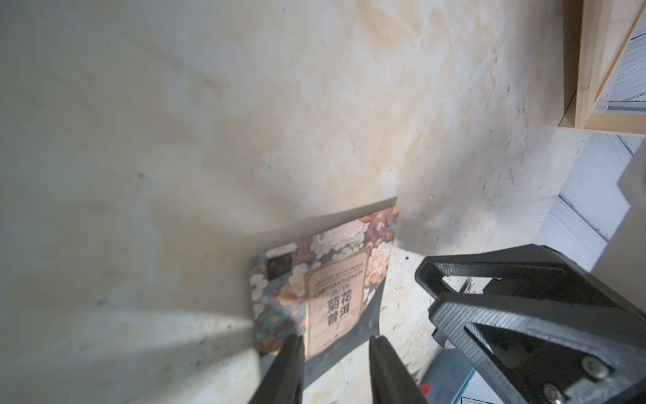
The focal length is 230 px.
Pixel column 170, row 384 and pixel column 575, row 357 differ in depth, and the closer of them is pixel column 170, row 384.
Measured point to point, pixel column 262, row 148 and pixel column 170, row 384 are 3.0 in apart.
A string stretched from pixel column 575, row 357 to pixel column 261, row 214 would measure 5.5 in.
